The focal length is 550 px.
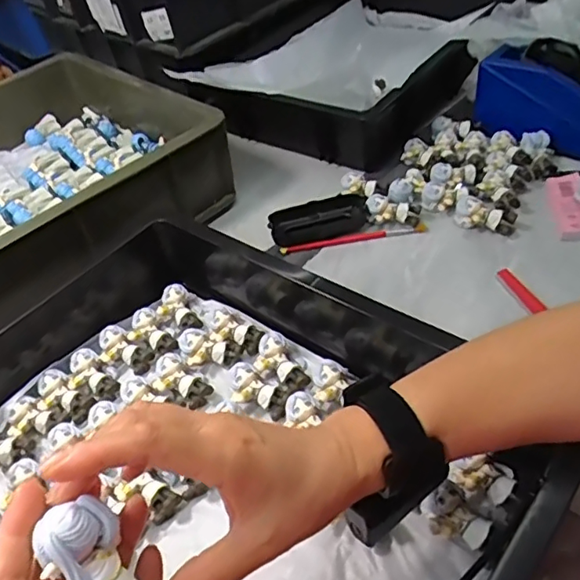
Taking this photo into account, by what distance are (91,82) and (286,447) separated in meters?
0.688

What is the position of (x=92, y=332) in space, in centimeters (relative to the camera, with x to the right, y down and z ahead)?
(-19.4, 4.2, 53.7)

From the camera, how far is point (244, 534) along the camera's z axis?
0.249 meters

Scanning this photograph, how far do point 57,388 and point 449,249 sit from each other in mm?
393

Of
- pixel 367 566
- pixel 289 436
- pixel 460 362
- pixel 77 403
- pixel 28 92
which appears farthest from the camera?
pixel 28 92

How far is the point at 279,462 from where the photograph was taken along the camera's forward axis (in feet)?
0.863

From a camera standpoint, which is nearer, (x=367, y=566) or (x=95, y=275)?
(x=367, y=566)

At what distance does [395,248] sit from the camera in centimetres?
56.9

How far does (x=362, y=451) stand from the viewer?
0.942 feet

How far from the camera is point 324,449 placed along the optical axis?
283mm

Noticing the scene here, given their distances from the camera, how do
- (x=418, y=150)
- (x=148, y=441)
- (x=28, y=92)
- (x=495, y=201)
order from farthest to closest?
(x=28, y=92) → (x=418, y=150) → (x=495, y=201) → (x=148, y=441)

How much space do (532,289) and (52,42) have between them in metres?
1.012

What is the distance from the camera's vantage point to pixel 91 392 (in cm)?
49.4

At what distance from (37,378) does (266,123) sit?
1.324 ft

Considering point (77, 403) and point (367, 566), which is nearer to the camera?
point (367, 566)

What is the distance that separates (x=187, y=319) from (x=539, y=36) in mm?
431

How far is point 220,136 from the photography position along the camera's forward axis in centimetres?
61.5

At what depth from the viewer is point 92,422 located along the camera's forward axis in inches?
18.08

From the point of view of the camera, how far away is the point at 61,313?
568 millimetres

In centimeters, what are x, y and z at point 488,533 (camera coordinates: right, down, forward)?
(12.9, 15.7, 35.5)

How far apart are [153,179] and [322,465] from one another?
1.353ft

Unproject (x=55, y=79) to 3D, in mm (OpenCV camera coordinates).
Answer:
(-341, -305, 796)

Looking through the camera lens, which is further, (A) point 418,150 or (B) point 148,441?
(A) point 418,150
